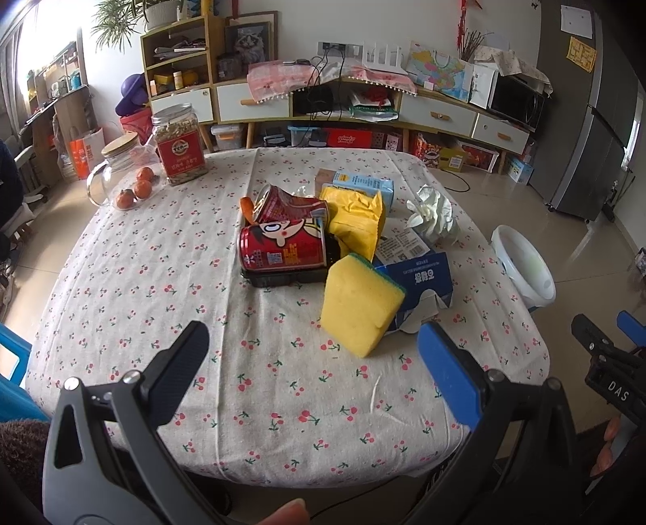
Query: Find the depth of point (456,335). A rough figure will do.
Result: 23 cm
Query: How far is point (185,188) from point (390,409)? A rough figure will do.
Result: 47 cm
Query: Find out if point (185,188) is farther than 30 cm from the camera
Result: yes
Query: Camera distance of point (390,409)? A rough figure will do.
Result: 18 cm
Query: Along the viewing direction, how far away is point (470,121)? A rough figure will do.
Result: 103 cm
Query: Determine whether point (305,150) is positioned at a distance of less than 23 cm from the camera.
Result: no
